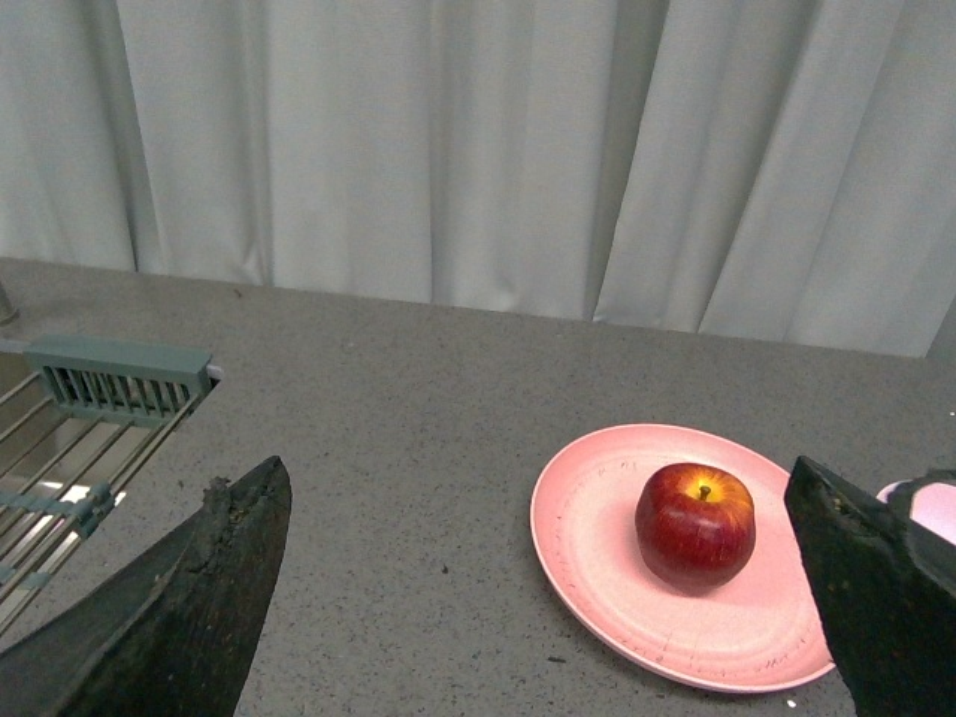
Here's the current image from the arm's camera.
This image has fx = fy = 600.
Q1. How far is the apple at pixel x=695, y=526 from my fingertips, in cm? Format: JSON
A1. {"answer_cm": 30.3}

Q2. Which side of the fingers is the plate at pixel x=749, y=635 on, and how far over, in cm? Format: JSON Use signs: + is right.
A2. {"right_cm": 16.5}

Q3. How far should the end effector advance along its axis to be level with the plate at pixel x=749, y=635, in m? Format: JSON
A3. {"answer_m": 0.163}

